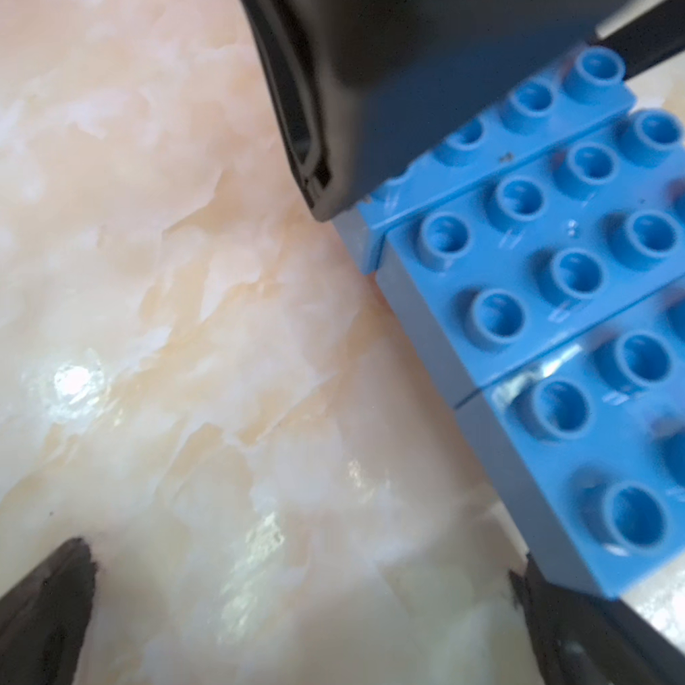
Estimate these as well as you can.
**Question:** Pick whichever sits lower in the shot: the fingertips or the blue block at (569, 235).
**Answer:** the fingertips

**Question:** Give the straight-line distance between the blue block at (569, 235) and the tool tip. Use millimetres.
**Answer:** 78 millimetres

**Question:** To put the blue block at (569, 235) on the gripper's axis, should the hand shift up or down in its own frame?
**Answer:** up

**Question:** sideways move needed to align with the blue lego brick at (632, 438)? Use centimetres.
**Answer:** right 5 centimetres

